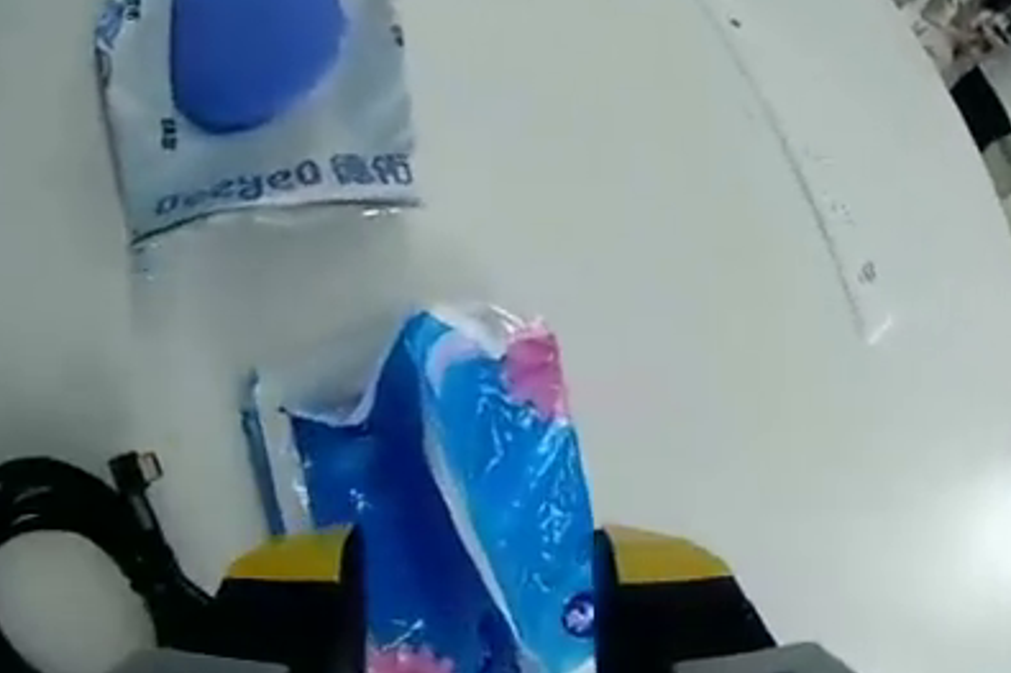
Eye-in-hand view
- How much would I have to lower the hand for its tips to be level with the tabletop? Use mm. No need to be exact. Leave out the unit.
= 53
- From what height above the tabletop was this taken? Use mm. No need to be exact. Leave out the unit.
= 180
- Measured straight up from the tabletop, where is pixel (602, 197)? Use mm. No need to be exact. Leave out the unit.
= 0
